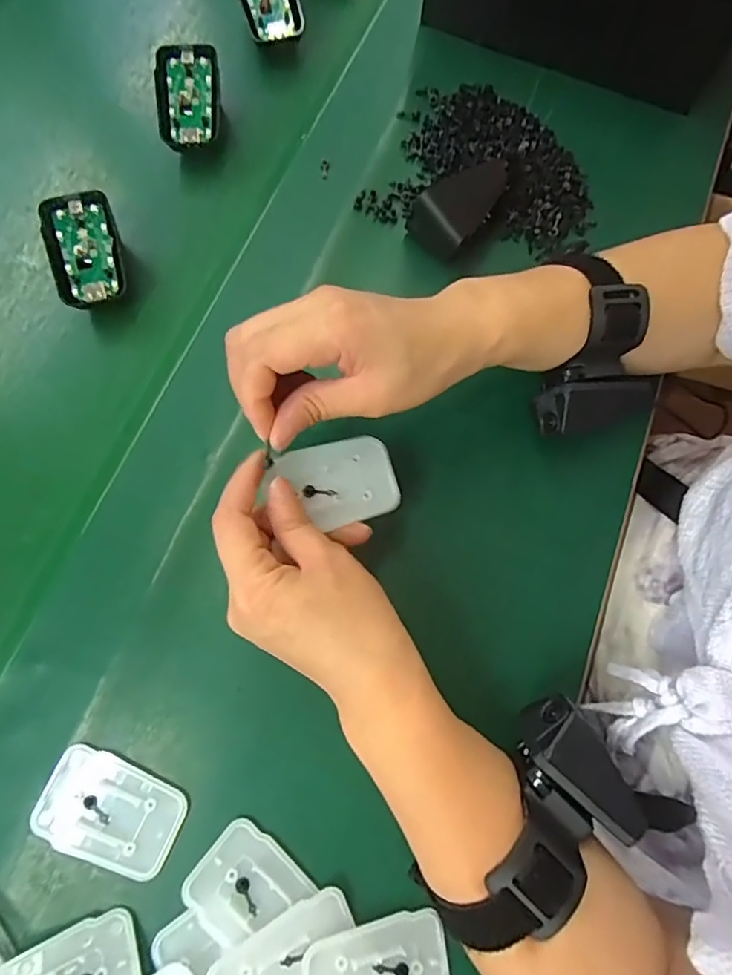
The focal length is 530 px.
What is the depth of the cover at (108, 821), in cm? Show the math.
Edges: (46, 783), (172, 847)
True size ≈ 7.1 cm
Size in pixels = √((172 − 46)² + (847 − 783)²) = 141 px
Distance = focal length × true size / size in pixels = 530 × 7.1 / 141 = 26.7 cm
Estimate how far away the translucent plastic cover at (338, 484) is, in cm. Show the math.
Edges: (257, 502), (395, 473)
True size ≈ 7.5 cm
Size in pixels = √((395 − 257)² + (502 − 473)²) = 141 px
Distance = focal length × true size / size in pixels = 530 × 7.5 / 141 = 28.2 cm
